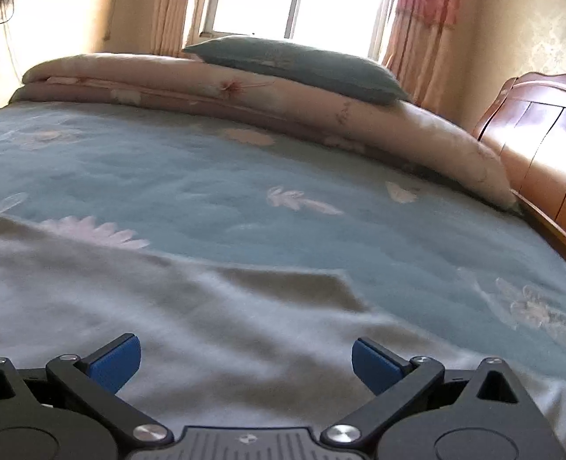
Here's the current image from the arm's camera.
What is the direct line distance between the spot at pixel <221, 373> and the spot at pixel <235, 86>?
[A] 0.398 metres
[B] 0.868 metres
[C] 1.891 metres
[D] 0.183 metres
B
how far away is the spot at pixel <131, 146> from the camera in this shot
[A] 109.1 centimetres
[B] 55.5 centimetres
B
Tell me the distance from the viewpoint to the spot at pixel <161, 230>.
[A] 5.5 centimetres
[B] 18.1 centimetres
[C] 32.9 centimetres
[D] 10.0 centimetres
C
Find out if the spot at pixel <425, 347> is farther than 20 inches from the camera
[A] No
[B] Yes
A
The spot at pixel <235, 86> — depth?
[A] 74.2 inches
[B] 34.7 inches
B
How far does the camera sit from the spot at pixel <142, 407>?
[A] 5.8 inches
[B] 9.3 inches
A
